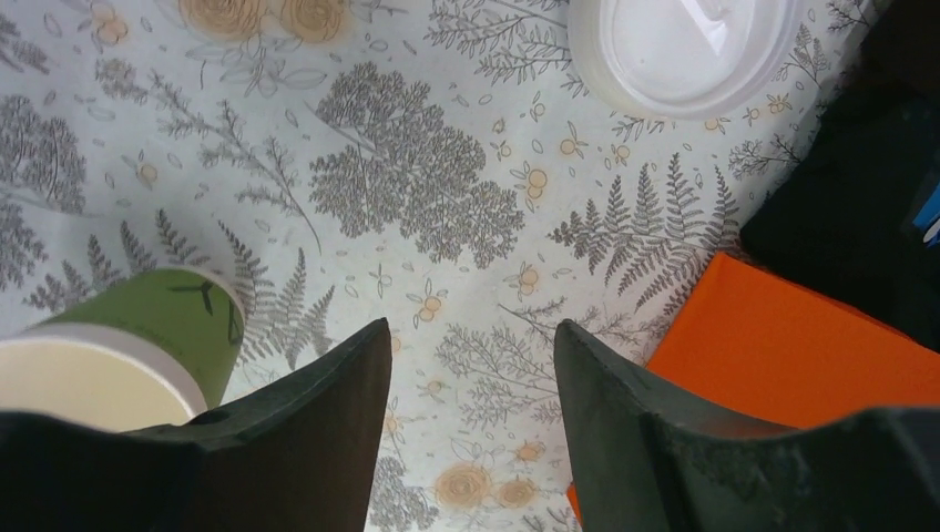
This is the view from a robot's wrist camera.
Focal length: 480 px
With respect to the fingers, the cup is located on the left.
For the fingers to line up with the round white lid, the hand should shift 9.6 centimeters to the right.
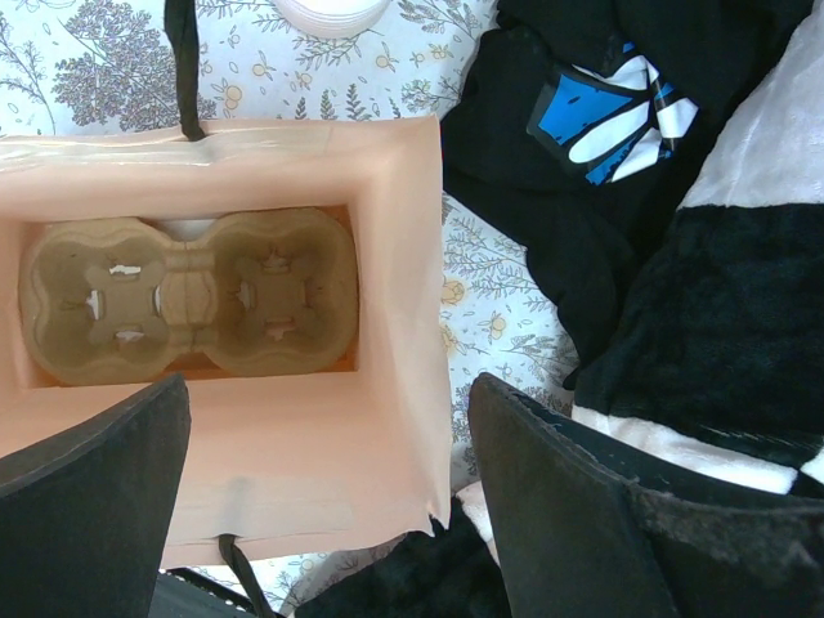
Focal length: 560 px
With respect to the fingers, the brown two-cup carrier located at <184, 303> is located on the left.
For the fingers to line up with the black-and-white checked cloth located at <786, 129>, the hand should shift 26.1 centimeters to the right.
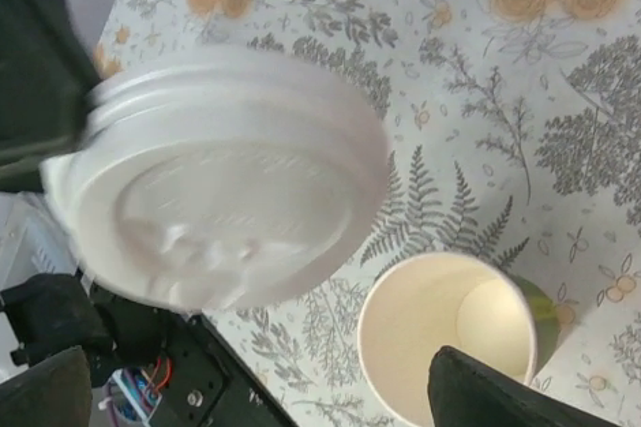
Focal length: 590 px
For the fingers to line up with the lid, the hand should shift 0.8 centimeters to the left.
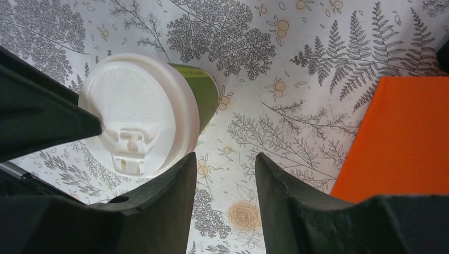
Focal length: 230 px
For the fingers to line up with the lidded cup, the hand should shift 5.3 centimeters to the left.
